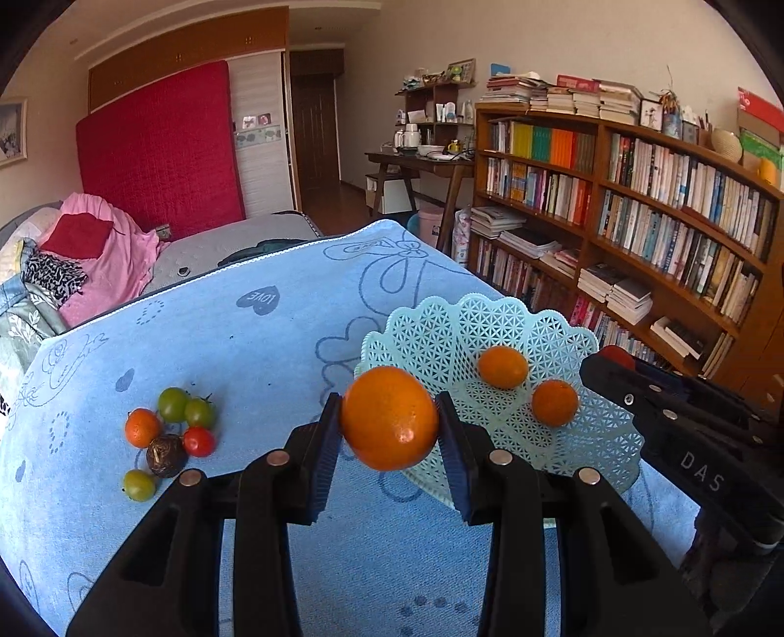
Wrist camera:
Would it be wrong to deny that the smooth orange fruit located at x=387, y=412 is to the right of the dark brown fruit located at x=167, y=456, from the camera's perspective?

yes

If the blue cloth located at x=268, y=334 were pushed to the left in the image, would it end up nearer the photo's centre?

no

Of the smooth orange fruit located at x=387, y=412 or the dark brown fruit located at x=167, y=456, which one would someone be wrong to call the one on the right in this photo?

the dark brown fruit

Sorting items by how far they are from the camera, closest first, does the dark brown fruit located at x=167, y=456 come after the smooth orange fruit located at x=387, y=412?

yes

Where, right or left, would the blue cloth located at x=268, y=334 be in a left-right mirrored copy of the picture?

right

